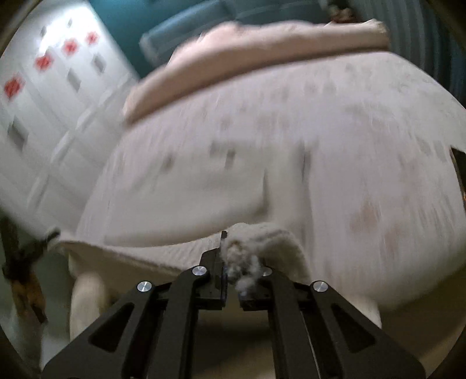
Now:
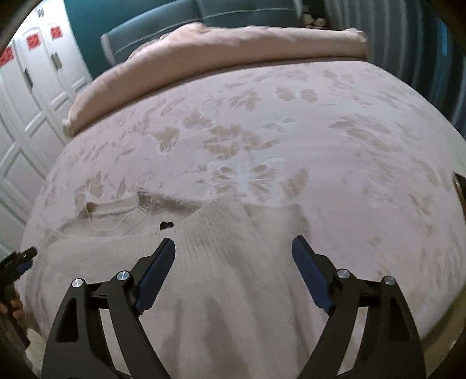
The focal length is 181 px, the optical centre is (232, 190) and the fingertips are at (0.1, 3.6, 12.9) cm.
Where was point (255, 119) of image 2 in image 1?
[287, 110]
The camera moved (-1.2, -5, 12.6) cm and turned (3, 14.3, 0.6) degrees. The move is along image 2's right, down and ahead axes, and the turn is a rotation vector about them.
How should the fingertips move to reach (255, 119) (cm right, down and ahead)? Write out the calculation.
In image 1: (287, 110)
Lens distortion: too large to triangulate
Depth by eye ≈ 32.8 cm
Right of the camera ≈ 4.5 cm
Down from the camera ≈ -13.7 cm
Offset = (right, down, depth) - fingertips = (4.5, -13.7, 32.8) - (0.1, 3.6, 12.9) = (4.4, -17.3, 19.9) cm
Between the fingers? no
